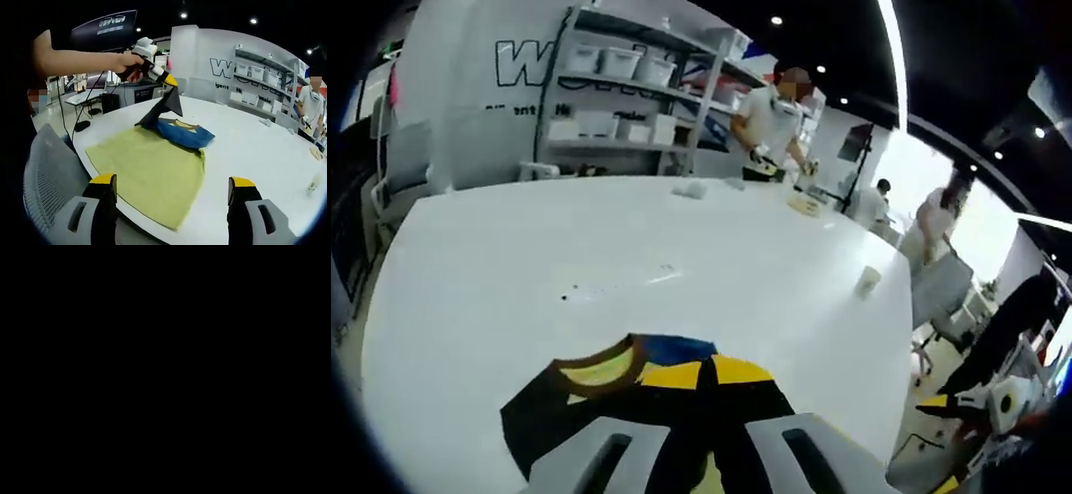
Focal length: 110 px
What's the z-distance of the white table at (255,148) from the camera?

15in

What's the z-distance of the surface at (168,123) from the camera?

21in

What's the z-distance of the surface at (202,171) from the camera?

10in

What's the z-distance of the surface at (221,132) from the camera?

19in

What's the z-distance of the surface at (203,140) from the camera?

15in

What's the z-distance of the surface at (187,216) from the camera?

6in

Quick one: the surface at (110,86) nearer the lens than the surface at (137,186)?

Nope

What distance separates the surface at (110,86) from the white table at (255,148)?

124in

